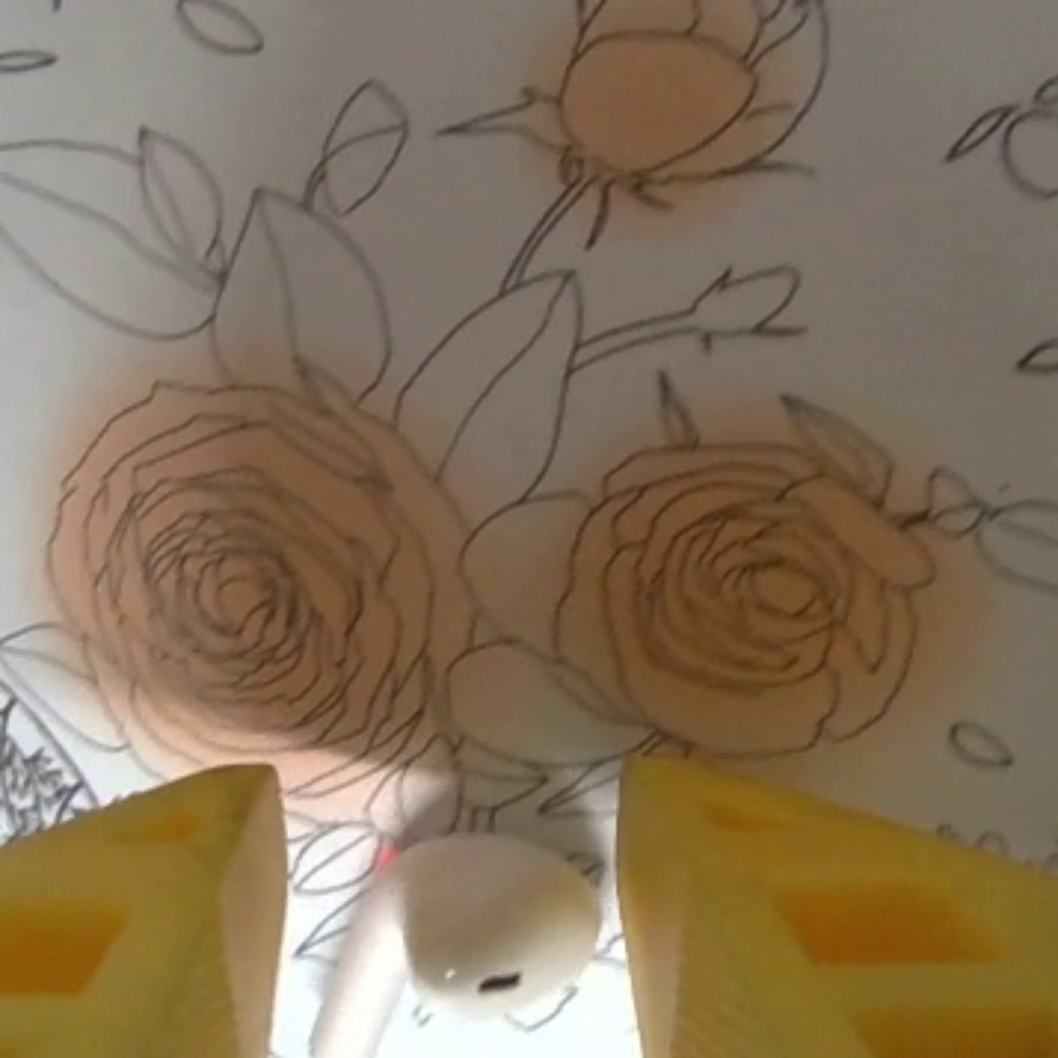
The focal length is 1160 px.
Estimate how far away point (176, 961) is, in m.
0.06
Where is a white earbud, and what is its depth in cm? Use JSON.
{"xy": [487, 923], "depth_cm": 9.6}
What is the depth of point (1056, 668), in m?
0.08
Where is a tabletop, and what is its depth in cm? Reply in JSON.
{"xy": [371, 105], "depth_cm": 8.7}
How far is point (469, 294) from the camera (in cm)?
8.8
